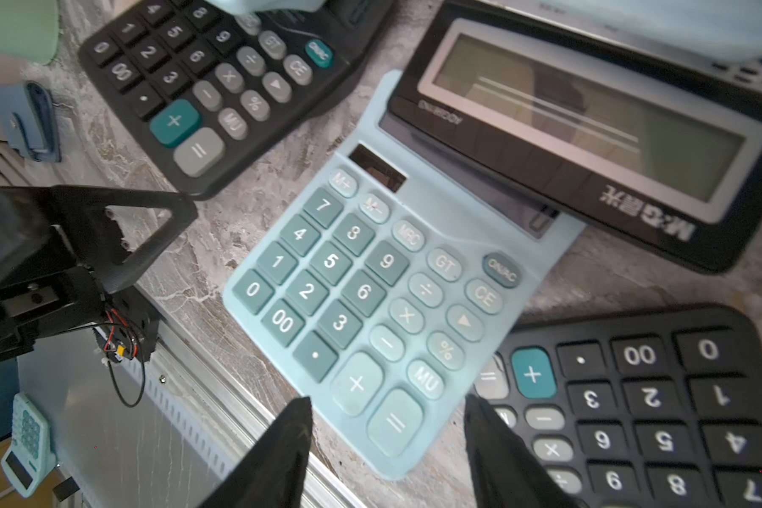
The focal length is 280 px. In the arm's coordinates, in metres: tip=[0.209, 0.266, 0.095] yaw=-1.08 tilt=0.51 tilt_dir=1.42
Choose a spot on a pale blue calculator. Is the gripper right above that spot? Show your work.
Pale blue calculator: at (374, 286)
Spot straight below the gripper: (409, 383)
Gap right in the image ~ -0.022 m
Gap up in the image ~ 0.031 m
Image right, in the arm's axes = (cos(yaw), sin(yaw)) = (cos(-1.08), sin(-1.08)) = (0.471, -0.882)
Image up, in the arm's axes = (-sin(yaw), cos(yaw)) = (0.882, 0.471)
Move = gap right * image right + gap up * image up = -0.022 * (0.471, -0.882) + 0.031 * (0.882, 0.471) = (0.017, 0.034) m
New position = tip + move = (0.209, 0.266) + (0.017, 0.034) = (0.226, 0.300) m
Distance to move = sqrt(0.017**2 + 0.034**2) = 0.038 m
Lined up (within 0.02 m)? 0.038 >= 0.02, so no
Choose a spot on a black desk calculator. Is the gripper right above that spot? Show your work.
Black desk calculator: at (594, 131)
Spot straight below the gripper: (409, 383)
Gap right in the image ~ 0.057 m
Gap up in the image ~ 0.088 m
Image right, in the arm's axes = (cos(yaw), sin(yaw)) = (cos(-1.08), sin(-1.08)) = (0.471, -0.882)
Image up, in the arm's axes = (-sin(yaw), cos(yaw)) = (0.882, 0.471)
Move = gap right * image right + gap up * image up = 0.057 * (0.471, -0.882) + 0.088 * (0.882, 0.471) = (0.104, -0.009) m
New position = tip + move = (0.209, 0.266) + (0.104, -0.009) = (0.313, 0.257) m
Distance to move = sqrt(0.104**2 + (-0.009)**2) = 0.104 m
Lined up (within 0.02 m)? 0.104 >= 0.02, so no
